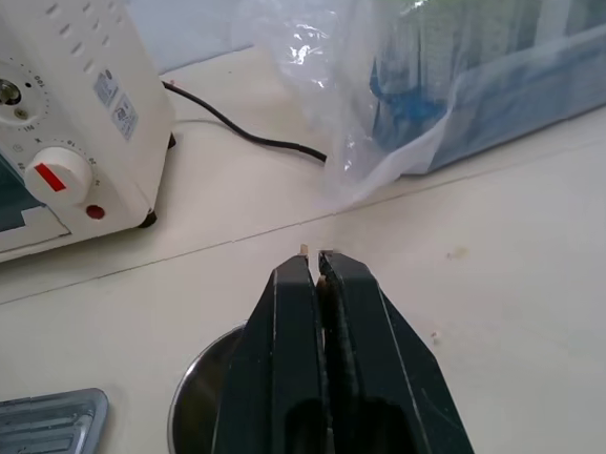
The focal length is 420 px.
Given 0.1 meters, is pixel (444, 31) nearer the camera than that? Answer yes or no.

No.

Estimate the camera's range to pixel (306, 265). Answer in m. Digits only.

0.086

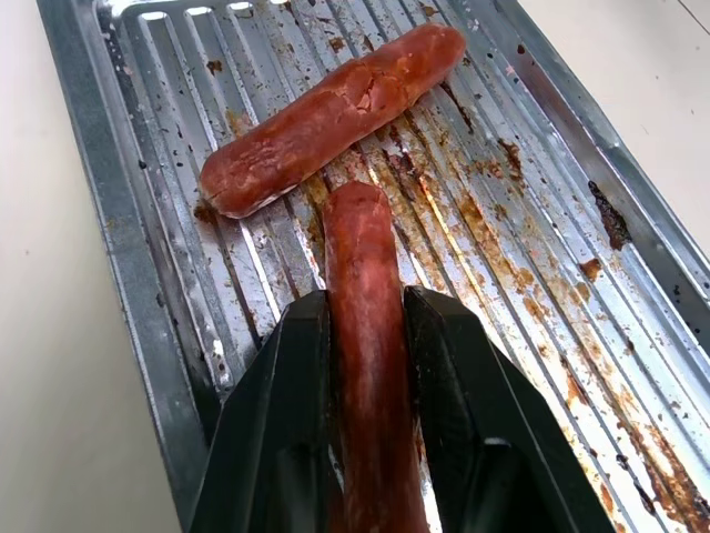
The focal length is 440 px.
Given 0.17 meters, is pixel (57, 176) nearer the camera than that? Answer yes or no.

Yes.

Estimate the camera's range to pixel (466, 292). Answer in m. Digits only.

0.118

